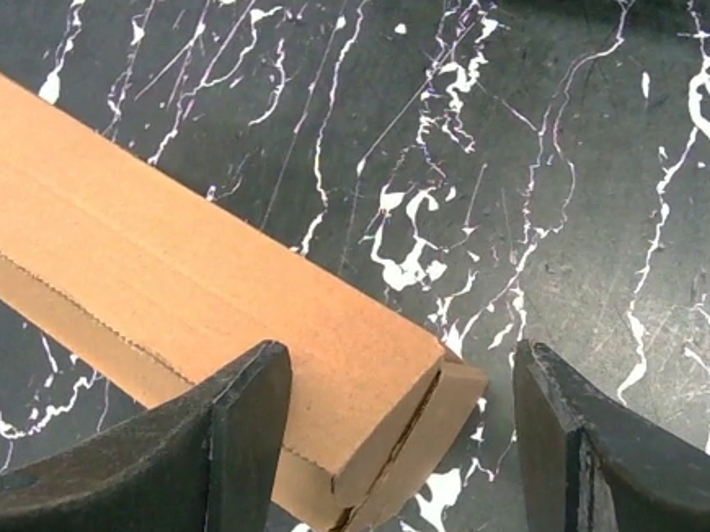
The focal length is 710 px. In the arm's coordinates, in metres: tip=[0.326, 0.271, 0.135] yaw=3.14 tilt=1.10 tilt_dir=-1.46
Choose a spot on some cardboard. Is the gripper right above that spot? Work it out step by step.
Cardboard: at (123, 261)
Where the gripper would land: (417, 364)
Offset right in the picture ≈ -0.069 m
Offset up in the picture ≈ 0.025 m
Picture right, in the arm's axes = (cos(yaw), sin(yaw)) = (cos(3.14), sin(3.14)) = (-1.000, 0.002)
Picture up, in the arm's axes = (-sin(yaw), cos(yaw)) = (-0.002, -1.000)
Move = offset right × picture right + offset up × picture up = -0.069 × (-1.000, 0.002) + 0.025 × (-0.002, -1.000) = (0.069, -0.025) m
New position = tip + move = (0.326, 0.271) + (0.069, -0.025) = (0.395, 0.246) m
Distance to move = √(0.069² + (-0.025)²) = 0.073 m
Lined up (within 0.02 m)? 0.073 ≥ 0.02, so no
